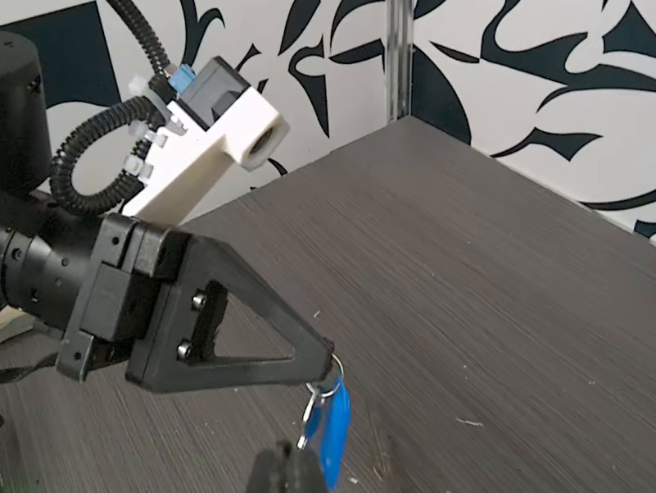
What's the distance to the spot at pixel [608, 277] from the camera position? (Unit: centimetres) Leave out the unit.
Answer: 65.3
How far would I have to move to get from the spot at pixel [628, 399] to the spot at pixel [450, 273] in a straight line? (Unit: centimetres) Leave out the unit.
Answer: 20.5
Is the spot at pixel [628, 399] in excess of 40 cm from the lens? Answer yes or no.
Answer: Yes.
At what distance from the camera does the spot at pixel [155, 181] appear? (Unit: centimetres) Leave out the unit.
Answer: 25.5
